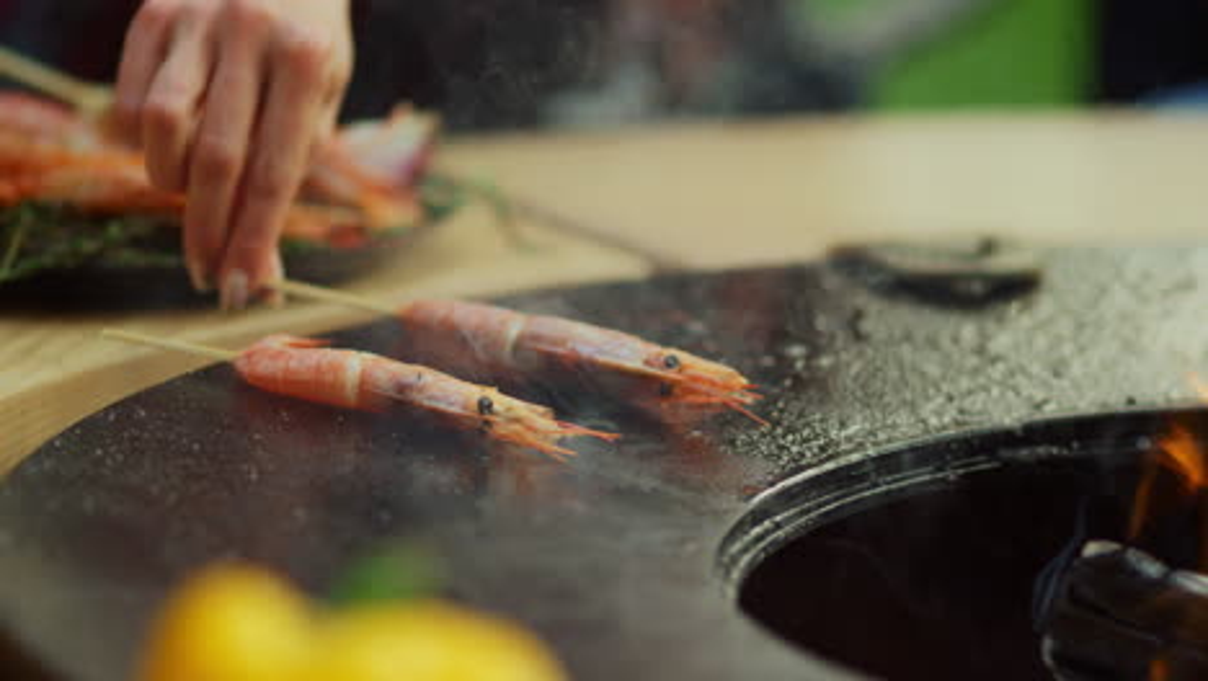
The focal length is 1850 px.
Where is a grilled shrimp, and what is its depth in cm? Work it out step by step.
Position in the image: (401, 390)
Edges: (241, 354), (618, 437)
Span in pixels = √((618 - 241)² + (437 - 354)²) = 386 px
Physical span ≈ 14.3 cm
Distance from the camera = focal length · physical span / span in pixels = 1850 · 14.3 / 386 = 68.5 cm
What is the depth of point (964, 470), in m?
0.733
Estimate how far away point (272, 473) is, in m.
0.637
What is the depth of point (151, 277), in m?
0.896
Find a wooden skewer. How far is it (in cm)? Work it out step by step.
Position in the image: (169, 344)
Edges: (101, 331), (236, 357)
Span in pixels = √((236 - 101)² + (357 - 331)²) = 137 px
Physical span ≈ 5.4 cm
Distance from the camera = focal length · physical span / span in pixels = 1850 · 5.4 / 137 = 72.9 cm
